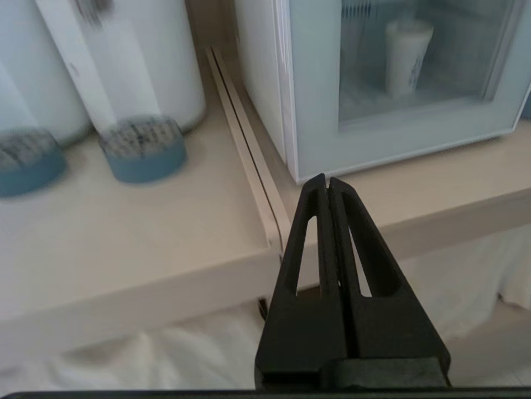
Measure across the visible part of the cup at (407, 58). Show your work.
Actual size ≈ 6.1 cm
Opposite edges: (386, 51), (422, 63)
Size in pixels = sqrt((422 - 386)^2 + (63 - 51)^2) = 38 px
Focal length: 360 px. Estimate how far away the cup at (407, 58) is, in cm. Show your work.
Depth = focal length * actual size / size in pixels = 360 * 6.1 / 38 = 57.8 cm
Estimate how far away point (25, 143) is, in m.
0.548
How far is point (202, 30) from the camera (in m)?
0.916
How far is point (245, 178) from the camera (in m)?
0.538
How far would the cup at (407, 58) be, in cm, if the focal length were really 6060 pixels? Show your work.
Depth = focal length * actual size / size in pixels = 6060 * 6.1 / 38 = 972.8 cm
